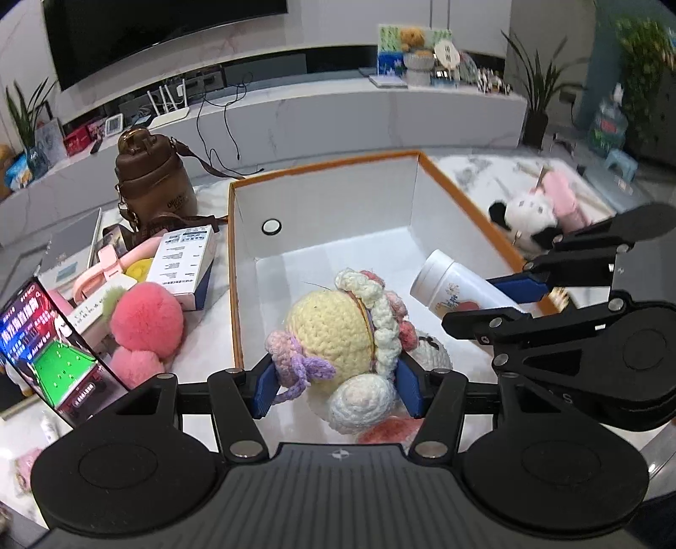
Could you estimate how far the worktop at (478, 177) is from the camera?
19.9 inches
Depth-wise, the spot at (500, 236) or the white box at (330, 202): which comes first?
the spot at (500, 236)
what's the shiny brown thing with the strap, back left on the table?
A brown flask or bottle
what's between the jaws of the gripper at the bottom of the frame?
A crocheted doll
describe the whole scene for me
A marble-look table holds an open box with a white interior, with small cartons, fluffy pink balls and other odds and ends around it. Black gripper parts reach in from the bottom and right. Behind the table is a long ledge with cables, plants and a dark wall-mounted screen above it.
